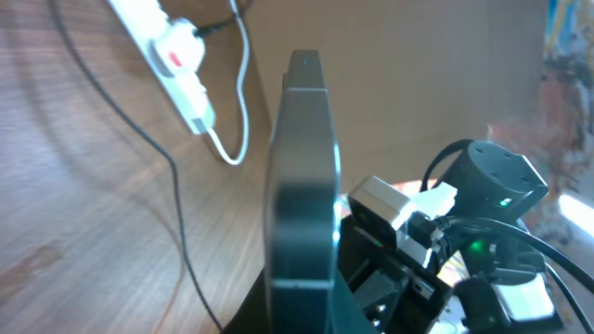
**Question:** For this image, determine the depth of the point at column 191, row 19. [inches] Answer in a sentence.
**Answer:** Looking through the camera, the point at column 191, row 19 is about 19.6 in away.

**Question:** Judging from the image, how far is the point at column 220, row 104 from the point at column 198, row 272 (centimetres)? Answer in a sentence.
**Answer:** The 3D distance between the point at column 220, row 104 and the point at column 198, row 272 comes to 30.8 cm.

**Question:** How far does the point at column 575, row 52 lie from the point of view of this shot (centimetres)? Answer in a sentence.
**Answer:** The estimated depth of the point at column 575, row 52 from the camera is 207.6 cm.

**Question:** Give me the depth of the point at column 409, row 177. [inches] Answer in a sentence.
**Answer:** The camera sees the point at column 409, row 177 at a depth of 38.7 in.

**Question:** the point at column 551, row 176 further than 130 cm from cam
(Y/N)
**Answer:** Y

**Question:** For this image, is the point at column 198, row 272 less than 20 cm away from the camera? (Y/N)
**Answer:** N

